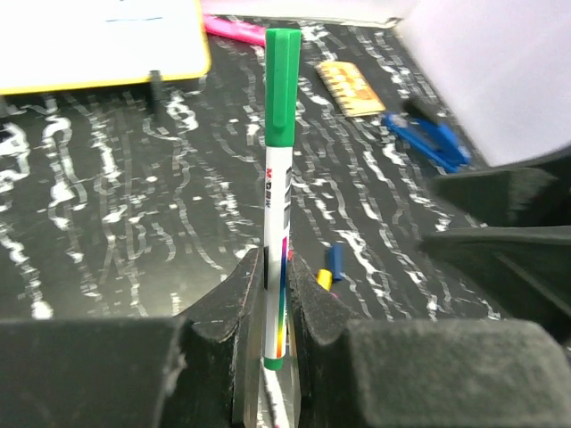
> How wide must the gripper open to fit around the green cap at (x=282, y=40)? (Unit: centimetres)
roughly 1.1 centimetres
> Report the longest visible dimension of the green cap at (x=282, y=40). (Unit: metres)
It comes to about 0.038 metres.
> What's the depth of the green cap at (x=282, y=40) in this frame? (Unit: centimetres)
It's about 11.4 centimetres away.
